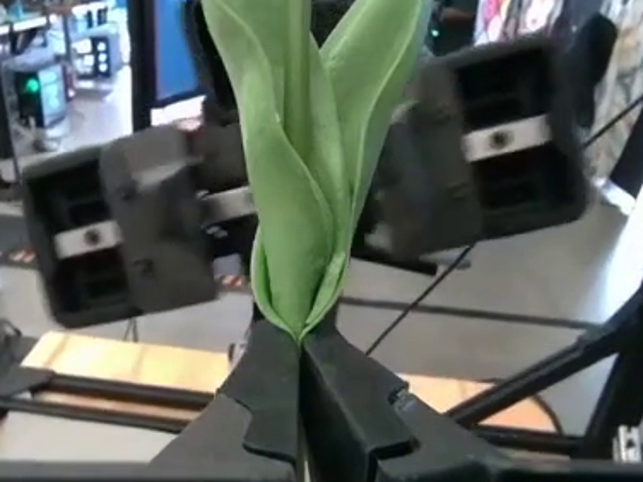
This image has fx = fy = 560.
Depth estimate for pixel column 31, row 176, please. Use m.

0.180 metres

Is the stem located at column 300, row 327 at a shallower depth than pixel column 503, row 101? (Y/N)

Y

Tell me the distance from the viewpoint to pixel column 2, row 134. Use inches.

120.3 inches

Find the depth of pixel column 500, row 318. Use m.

2.534 metres

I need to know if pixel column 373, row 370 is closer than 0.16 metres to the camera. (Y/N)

Y

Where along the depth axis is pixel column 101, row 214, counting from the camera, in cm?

19.3 centimetres

